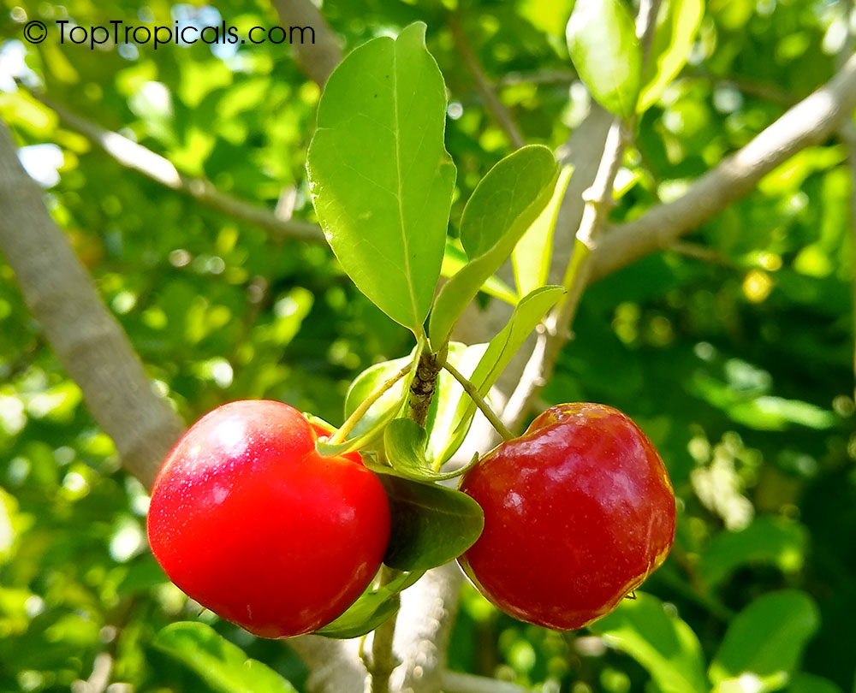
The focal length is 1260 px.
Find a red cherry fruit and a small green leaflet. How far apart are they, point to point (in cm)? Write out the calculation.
Red cherry fruit: at (266, 520), depth ~ 12.2 cm
Small green leaflet: at (386, 171), depth ~ 12.5 cm
Difference in the image plane ~ 3.6 cm
Depth difference = 12.5 - 12.2 = 0.3 cm
Total distance = sqrt(difference in the image plane**2 + depth difference**2) = sqrt(3.6**2 + 0.3**2) = 3.6 cm
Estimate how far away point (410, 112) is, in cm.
12.4
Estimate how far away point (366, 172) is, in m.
0.12
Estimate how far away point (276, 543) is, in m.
0.12
